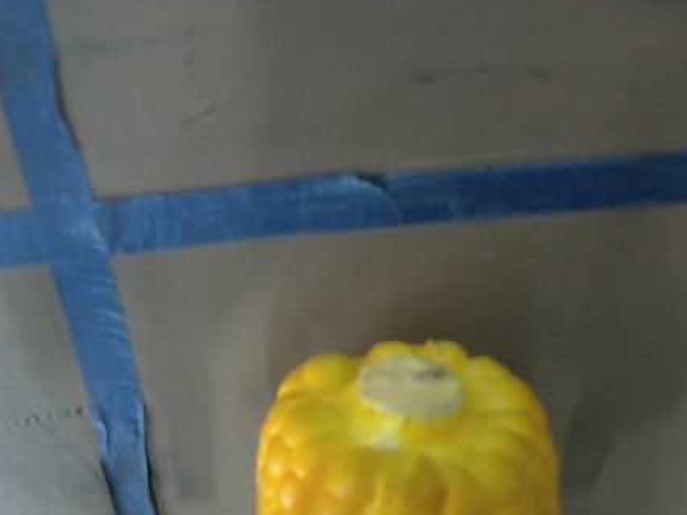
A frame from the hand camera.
Please tell me the depth of the spot at 467,393 as seen from the camera. I need it in millimetres. Answer: 115 mm
Relative to the camera, is the spot at 208,420 farther off than the spot at 633,43? Answer yes or no. Answer: yes
How much more remote from the camera is the spot at 313,300 than the spot at 459,439 (millimetres)? Answer: 27 mm
